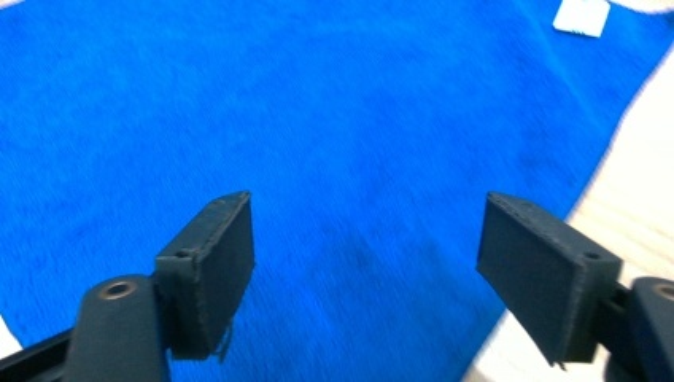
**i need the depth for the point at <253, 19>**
18.8 cm

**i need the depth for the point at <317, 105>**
15.9 cm

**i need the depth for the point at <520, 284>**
7.7 cm

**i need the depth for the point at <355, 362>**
11.3 cm

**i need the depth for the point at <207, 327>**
6.6 cm

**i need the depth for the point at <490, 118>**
15.2 cm

